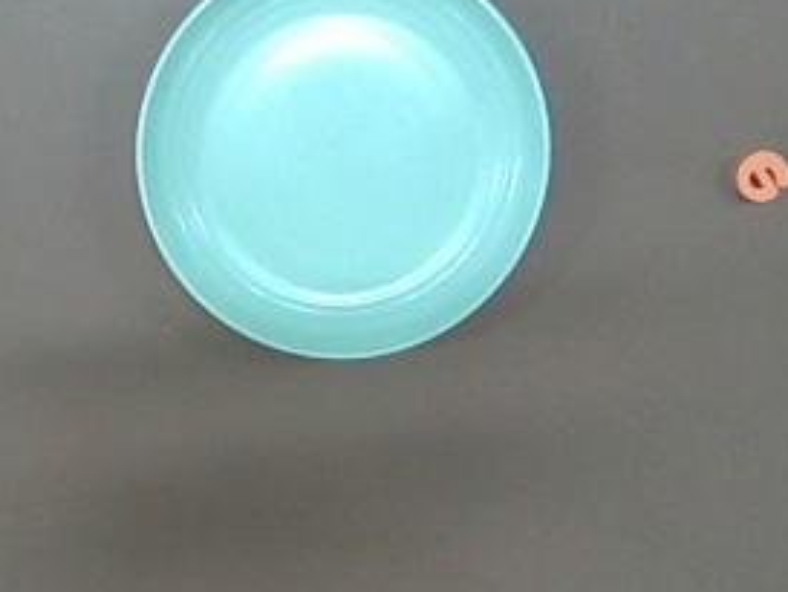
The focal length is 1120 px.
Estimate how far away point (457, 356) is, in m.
0.580
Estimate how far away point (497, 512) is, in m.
0.597
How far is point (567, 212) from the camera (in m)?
0.564
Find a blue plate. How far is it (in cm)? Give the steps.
Location: (344, 142)
Opposite edges: (137, 151), (549, 151)
Apparent span = 549 - 137 = 412 px
Real span ~ 19.7 cm
Distance from the camera = focal length * real span / apparent span = 1120 * 19.7 / 412 = 53.6 cm
